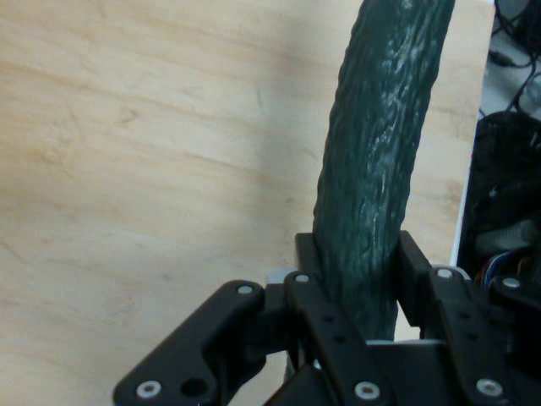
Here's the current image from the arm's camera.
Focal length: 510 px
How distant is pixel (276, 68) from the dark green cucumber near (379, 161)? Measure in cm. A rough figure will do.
about 14 cm
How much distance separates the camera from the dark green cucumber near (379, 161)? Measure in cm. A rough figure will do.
about 17 cm
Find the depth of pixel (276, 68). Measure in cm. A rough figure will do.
about 29 cm
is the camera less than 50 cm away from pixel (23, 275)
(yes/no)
yes
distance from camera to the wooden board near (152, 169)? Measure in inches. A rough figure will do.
about 11 in
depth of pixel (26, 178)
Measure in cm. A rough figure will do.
about 27 cm
